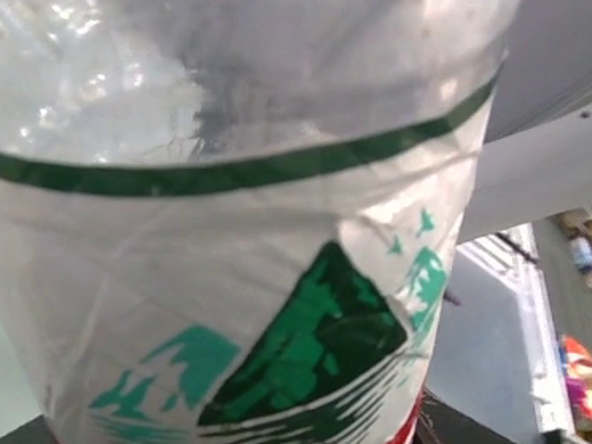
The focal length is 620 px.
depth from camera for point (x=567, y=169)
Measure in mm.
Estimated at 387mm.
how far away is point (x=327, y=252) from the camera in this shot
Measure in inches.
I'd estimate 2.4in.
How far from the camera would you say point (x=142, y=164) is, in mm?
That's 56mm.
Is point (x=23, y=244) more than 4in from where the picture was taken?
no
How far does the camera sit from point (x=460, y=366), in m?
Somewhere near 0.710m.
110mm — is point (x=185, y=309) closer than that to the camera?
yes
